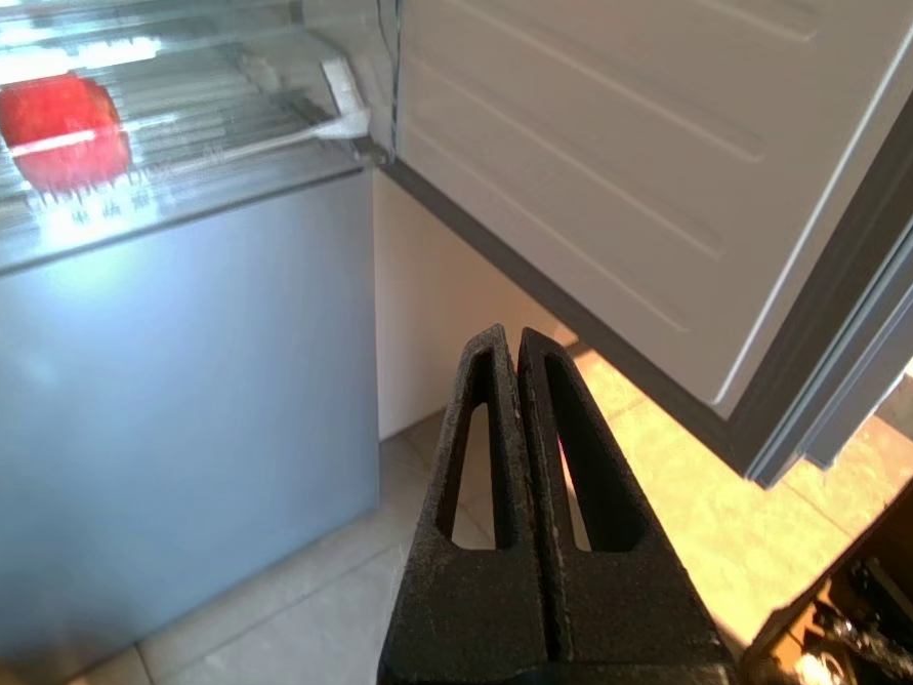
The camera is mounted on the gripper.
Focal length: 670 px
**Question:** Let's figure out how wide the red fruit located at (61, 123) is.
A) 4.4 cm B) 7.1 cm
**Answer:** B

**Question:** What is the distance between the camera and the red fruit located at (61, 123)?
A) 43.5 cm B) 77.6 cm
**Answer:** A

